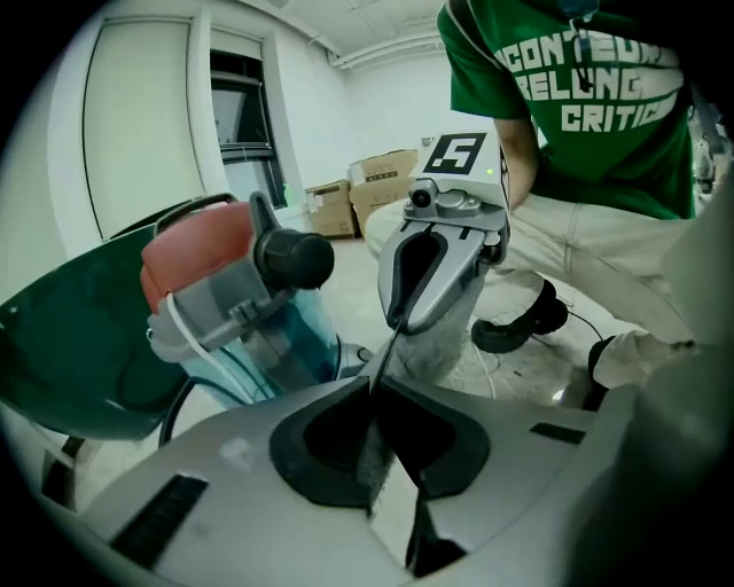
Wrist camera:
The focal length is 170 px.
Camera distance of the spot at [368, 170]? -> 114.3 centimeters
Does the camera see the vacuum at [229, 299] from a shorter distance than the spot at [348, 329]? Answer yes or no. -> yes
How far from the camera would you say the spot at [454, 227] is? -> 14.5 centimeters
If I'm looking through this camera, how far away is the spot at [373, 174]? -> 114.5 centimeters
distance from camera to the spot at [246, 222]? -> 15.9 centimeters
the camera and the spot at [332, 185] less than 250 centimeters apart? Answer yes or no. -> yes
